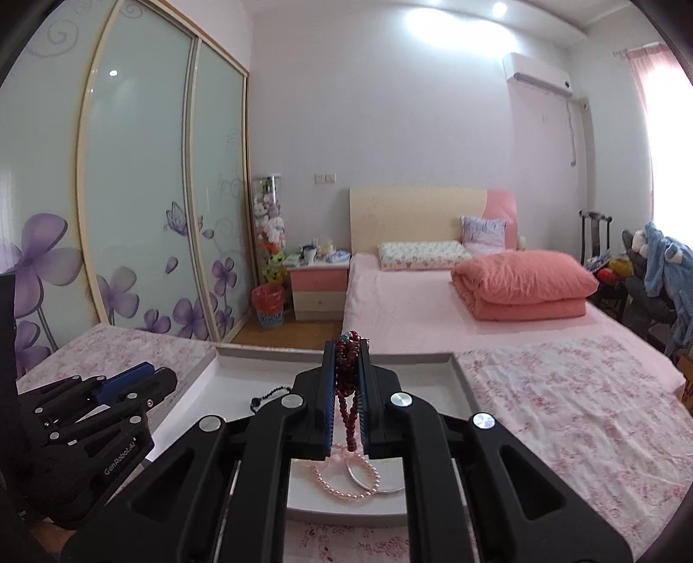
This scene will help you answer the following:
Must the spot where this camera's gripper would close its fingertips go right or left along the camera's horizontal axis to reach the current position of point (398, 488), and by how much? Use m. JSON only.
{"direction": "right", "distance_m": 0.042}

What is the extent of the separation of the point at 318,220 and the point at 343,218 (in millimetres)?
213

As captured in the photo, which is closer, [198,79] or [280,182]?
[198,79]

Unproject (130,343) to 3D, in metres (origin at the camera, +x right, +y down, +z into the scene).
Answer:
(-0.426, 0.122, 0.390)

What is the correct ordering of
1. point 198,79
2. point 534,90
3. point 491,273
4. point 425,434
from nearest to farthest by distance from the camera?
point 425,434 → point 491,273 → point 198,79 → point 534,90

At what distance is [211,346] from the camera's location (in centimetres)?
40.3

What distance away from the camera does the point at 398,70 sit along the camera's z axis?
1.747 m

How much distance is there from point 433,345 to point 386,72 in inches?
86.44

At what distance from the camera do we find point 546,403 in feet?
0.748

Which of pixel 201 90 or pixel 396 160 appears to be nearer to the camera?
pixel 201 90

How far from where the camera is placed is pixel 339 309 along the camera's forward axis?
2.031 metres

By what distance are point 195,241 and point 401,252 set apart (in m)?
1.368

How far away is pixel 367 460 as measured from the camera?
20.3 cm

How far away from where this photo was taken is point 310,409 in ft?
0.254

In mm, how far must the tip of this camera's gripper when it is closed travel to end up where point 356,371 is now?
19

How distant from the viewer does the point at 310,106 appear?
190.8 centimetres

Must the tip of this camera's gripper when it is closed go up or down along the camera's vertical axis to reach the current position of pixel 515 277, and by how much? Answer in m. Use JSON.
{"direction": "up", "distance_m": 0.051}

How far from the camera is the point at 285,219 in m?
2.220

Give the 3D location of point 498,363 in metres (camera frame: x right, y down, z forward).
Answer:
(0.217, 0.117, 0.324)

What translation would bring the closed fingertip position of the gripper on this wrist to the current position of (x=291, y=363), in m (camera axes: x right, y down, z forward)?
(-0.072, 0.070, 0.203)

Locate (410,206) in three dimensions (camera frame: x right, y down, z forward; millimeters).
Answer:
(519, -602, 2052)

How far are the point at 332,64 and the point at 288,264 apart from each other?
1.813 meters

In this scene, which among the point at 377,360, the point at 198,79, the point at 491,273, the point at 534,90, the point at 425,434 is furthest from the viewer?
the point at 534,90

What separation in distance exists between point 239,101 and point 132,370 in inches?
95.22

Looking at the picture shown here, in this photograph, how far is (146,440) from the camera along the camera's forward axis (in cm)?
8.1

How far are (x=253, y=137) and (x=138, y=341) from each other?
2.165 meters

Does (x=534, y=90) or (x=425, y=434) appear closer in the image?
(x=425, y=434)
